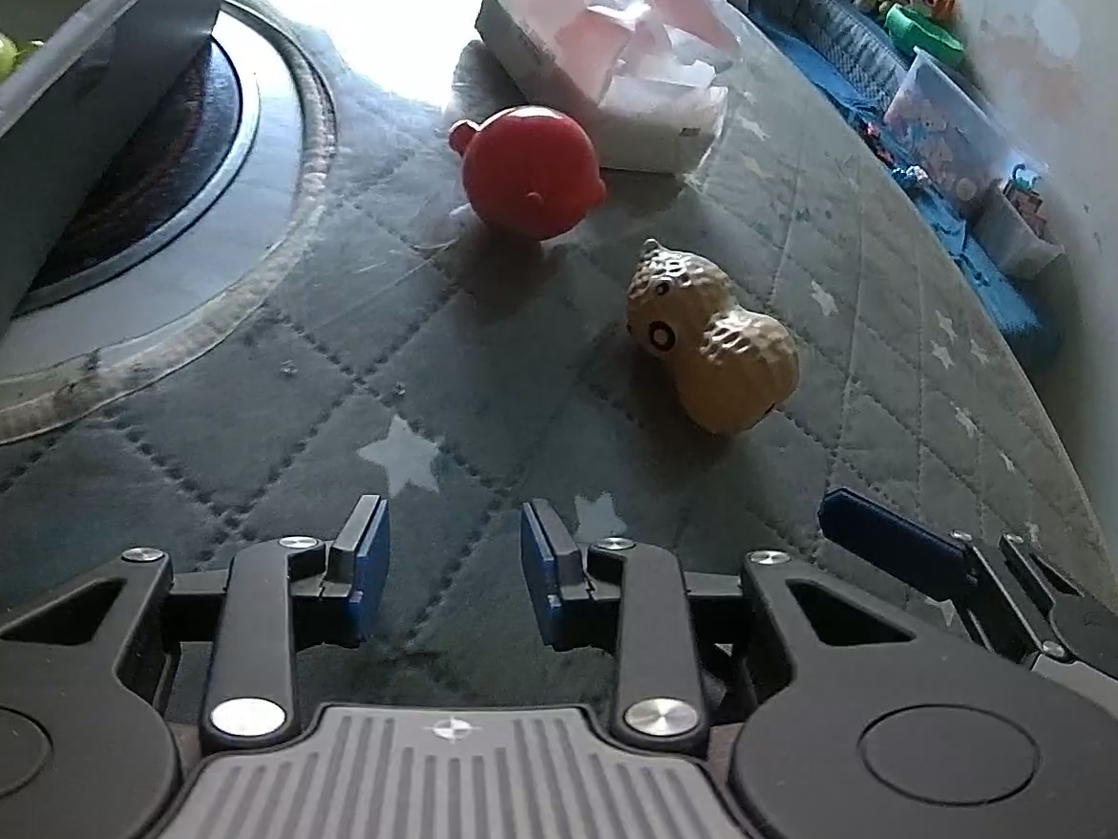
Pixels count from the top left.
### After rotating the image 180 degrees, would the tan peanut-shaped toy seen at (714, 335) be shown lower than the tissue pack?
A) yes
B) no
B)

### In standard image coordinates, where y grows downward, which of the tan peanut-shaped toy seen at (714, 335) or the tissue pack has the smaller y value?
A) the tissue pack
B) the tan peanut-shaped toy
A)

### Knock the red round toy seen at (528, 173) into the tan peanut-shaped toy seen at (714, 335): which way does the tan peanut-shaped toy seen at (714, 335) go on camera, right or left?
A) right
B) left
A)

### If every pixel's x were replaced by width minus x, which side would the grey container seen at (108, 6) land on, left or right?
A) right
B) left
A)

